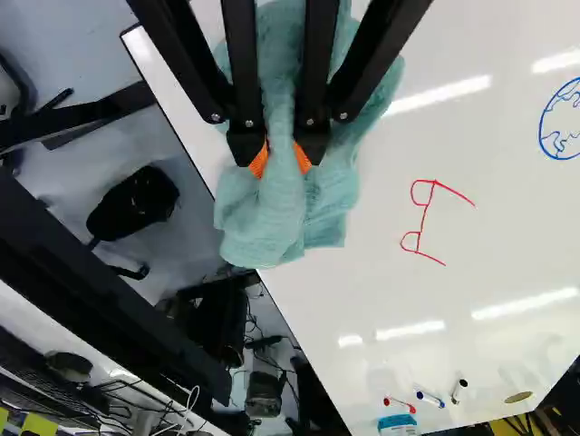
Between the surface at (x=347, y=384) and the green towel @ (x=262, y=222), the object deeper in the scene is the surface at (x=347, y=384).
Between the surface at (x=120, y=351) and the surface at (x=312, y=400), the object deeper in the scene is the surface at (x=312, y=400).
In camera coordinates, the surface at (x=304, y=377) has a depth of 78 inches.
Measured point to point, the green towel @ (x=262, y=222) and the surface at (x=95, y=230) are 44 inches apart.
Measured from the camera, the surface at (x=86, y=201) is 45 inches away.
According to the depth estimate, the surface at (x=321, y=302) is 13 inches from the camera.
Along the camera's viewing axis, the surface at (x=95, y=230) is 37 inches out.
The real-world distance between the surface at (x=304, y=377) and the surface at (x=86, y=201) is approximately 86 inches.
